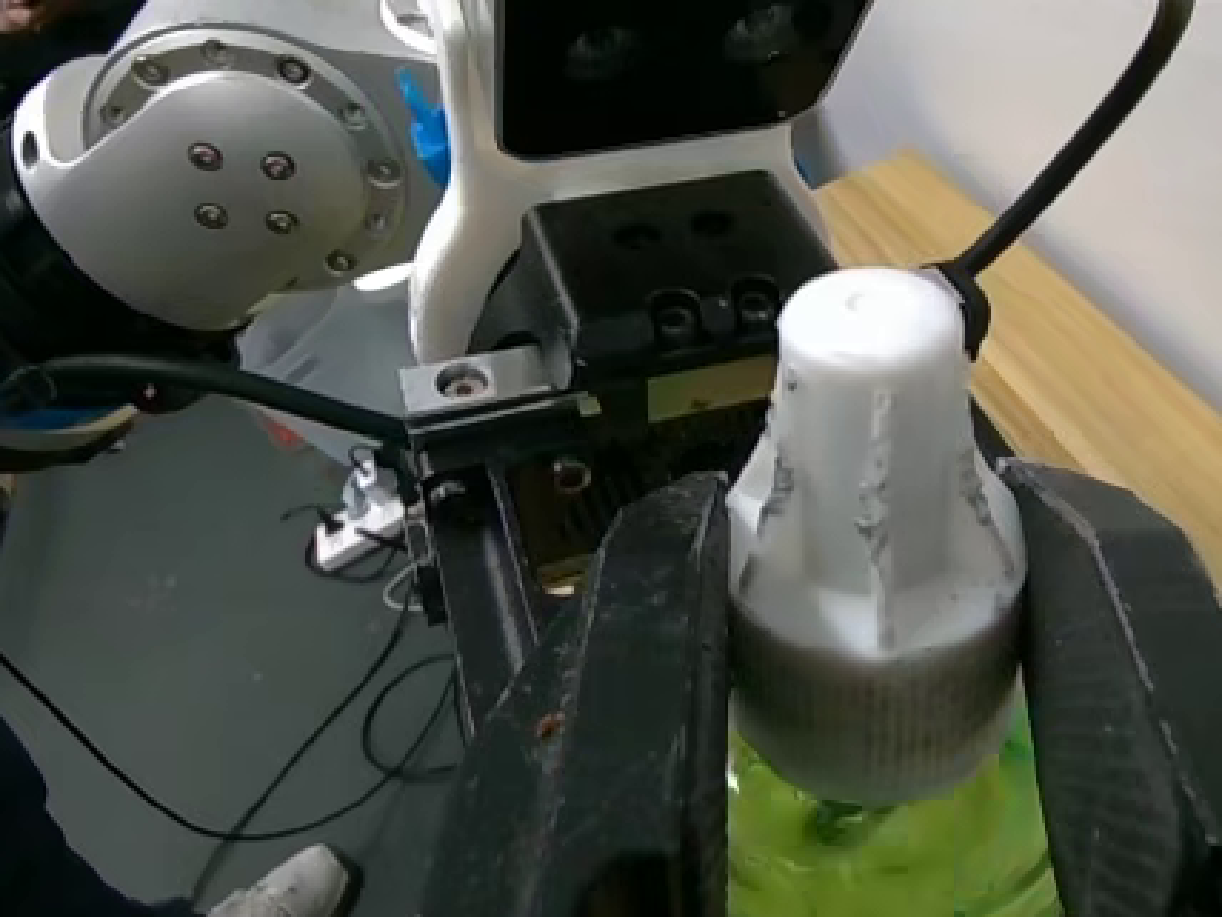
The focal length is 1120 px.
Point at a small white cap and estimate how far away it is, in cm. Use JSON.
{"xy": [875, 529], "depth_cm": 8.2}
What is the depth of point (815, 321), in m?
0.08
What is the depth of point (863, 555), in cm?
8.2
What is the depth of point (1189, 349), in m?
0.45
